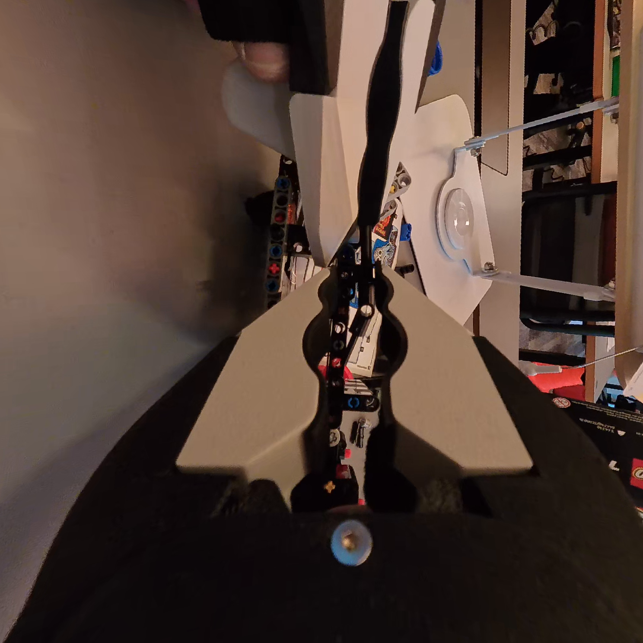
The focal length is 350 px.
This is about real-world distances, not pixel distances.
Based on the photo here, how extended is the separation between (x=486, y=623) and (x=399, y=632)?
0.42 inches

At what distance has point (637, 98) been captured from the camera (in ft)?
0.621

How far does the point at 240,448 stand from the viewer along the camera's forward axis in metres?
0.069

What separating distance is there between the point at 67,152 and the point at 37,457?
0.118 m

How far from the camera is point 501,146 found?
434mm

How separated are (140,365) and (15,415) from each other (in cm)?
4.3

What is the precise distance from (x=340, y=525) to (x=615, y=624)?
0.036m

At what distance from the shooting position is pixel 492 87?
0.402 meters

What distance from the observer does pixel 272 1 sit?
0.298ft

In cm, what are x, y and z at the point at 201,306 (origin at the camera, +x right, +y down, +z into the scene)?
(-6.0, -0.9, 18.5)

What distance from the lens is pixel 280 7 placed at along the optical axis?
0.092 m

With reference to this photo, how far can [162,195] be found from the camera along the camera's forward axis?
0.167 meters

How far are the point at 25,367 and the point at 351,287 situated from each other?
126 mm

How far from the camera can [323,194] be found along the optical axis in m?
0.117

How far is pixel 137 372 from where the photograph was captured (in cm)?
16.8

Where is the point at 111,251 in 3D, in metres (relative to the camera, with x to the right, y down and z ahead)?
(-0.088, -0.031, 0.157)

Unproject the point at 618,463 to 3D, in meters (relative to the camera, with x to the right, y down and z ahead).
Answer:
(0.168, 0.079, 0.184)

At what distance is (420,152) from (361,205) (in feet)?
0.653
